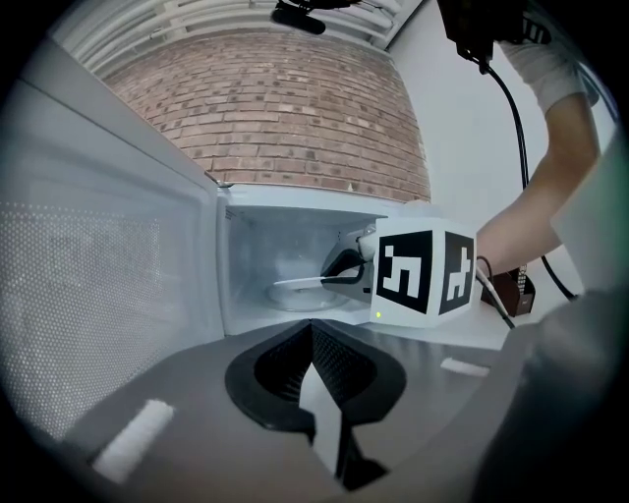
Let me know whether the spot at pixel <283, 162> is farther from the camera than 21 cm. Reply YES or NO.
YES
Depth estimate for the spot at pixel <373, 218>, please. Give it in centimeters. Round it. Number only.
28
Depth estimate for the spot at pixel <381, 311>, please. Give it in centimeters. Round it. Number only.
11
Check if the spot at pixel <257, 157> is closer to camera than the spot at pixel <300, 322>. Reply YES or NO.
NO
Guess how far the spot at pixel <197, 156> is from the lens. Give it in centimeters. Round it. Number only.
43
Give me the depth of the spot at pixel <246, 152>. Give it in centimeters. Round it. Number only.
47
Compute the norm of the vector from the spot at pixel <373, 218> to the spot at pixel <300, 322>. Give it in centimeters. Round it. Number only.
25
How far is the spot at pixel <381, 311> from the spot at pixel <246, 152> in centimeters? Round it. Number only.
64
